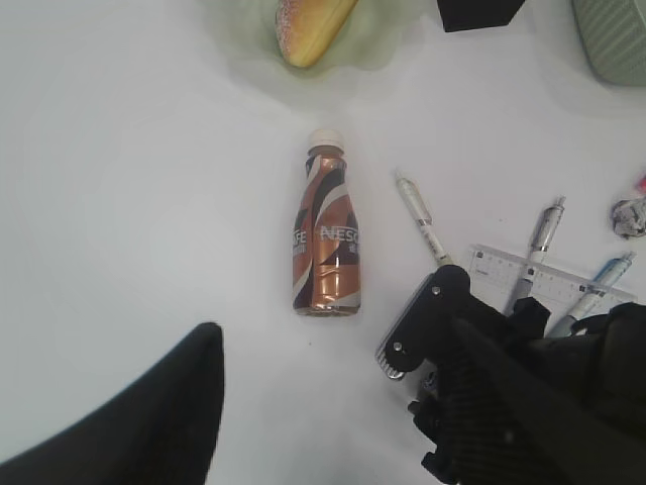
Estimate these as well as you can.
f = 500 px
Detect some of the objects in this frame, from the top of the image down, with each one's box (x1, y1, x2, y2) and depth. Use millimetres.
bread roll: [276, 0, 357, 68]; 452 mm
green plastic basket: [573, 0, 646, 86]; 478 mm
clear glass bowl: [200, 0, 432, 108]; 495 mm
brown coffee bottle: [293, 129, 360, 316]; 396 mm
pen: [395, 171, 453, 267]; 470 mm
pen: [505, 197, 565, 315]; 479 mm
clear plastic ruler: [463, 245, 636, 327]; 470 mm
pen: [547, 252, 636, 337]; 474 mm

